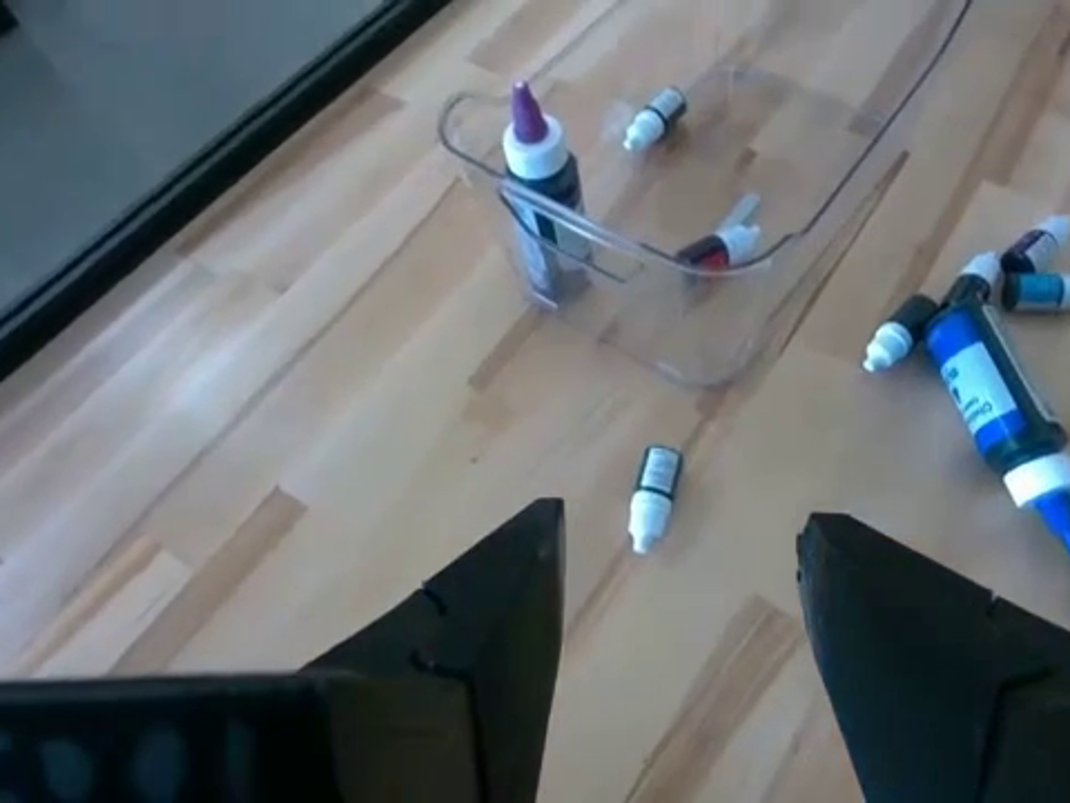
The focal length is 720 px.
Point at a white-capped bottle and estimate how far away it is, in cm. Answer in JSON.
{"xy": [658, 471], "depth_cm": 32.5}
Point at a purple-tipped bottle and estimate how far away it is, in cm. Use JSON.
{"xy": [556, 248], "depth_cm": 32.9}
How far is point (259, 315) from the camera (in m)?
0.410
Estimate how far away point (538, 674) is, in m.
0.084
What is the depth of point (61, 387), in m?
0.395
